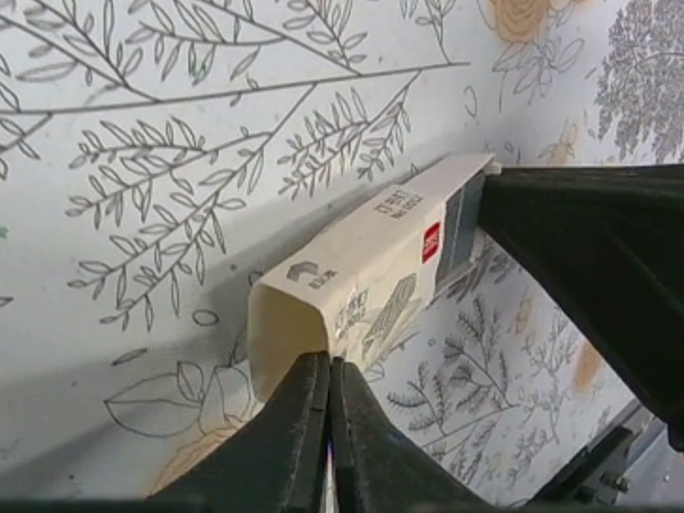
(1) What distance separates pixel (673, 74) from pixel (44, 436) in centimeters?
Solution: 32.8cm
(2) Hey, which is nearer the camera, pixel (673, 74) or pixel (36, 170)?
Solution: pixel (36, 170)
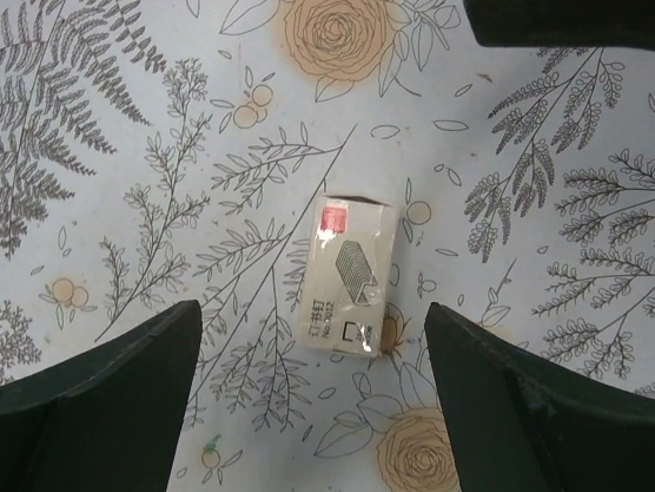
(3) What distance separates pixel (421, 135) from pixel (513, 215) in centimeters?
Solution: 4.6cm
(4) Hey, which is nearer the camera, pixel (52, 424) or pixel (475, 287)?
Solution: pixel (52, 424)
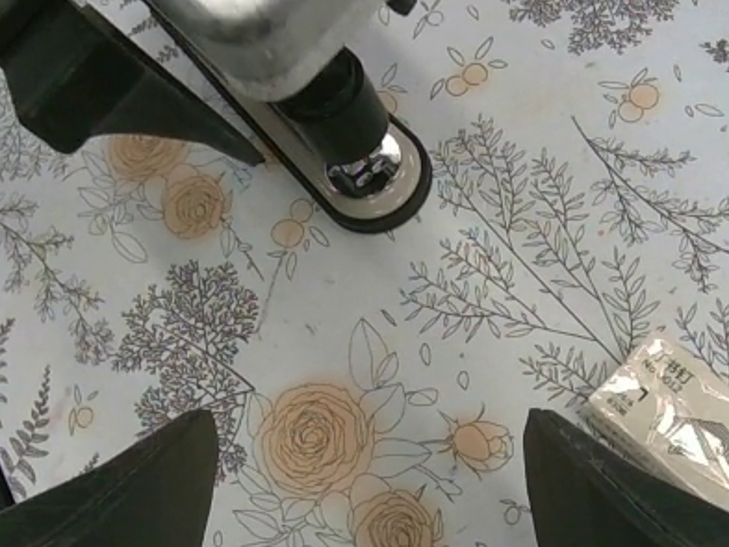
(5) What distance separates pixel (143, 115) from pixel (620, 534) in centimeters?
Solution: 14.0cm
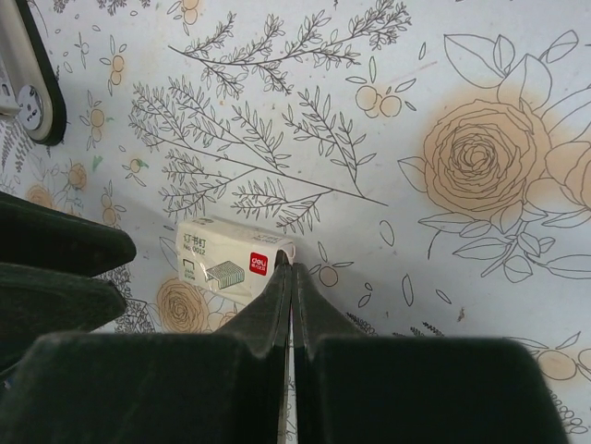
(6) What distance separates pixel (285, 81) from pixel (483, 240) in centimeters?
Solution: 10.4cm
